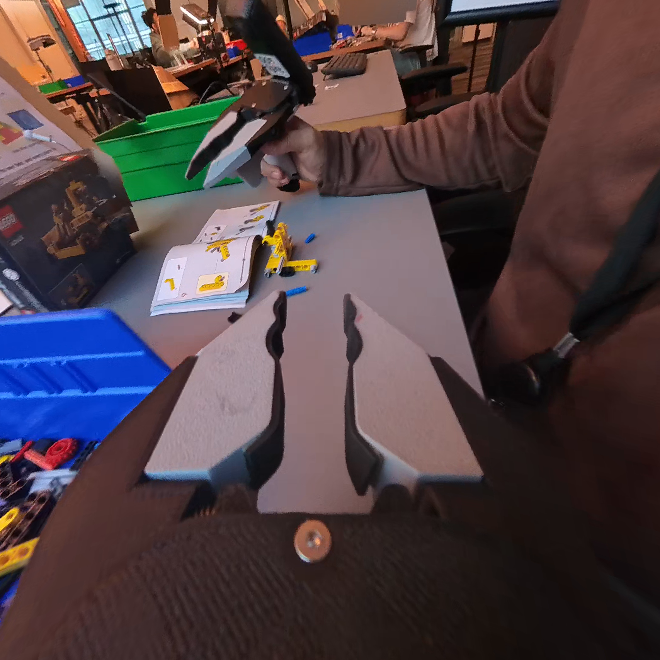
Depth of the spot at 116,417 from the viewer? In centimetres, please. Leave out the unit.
18.6

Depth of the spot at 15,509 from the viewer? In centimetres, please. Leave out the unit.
17.1

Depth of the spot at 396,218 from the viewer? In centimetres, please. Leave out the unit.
37.1

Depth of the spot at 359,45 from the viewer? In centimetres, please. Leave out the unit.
216.2

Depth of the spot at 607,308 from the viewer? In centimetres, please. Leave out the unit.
18.2

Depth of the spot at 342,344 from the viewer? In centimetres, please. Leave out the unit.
24.3

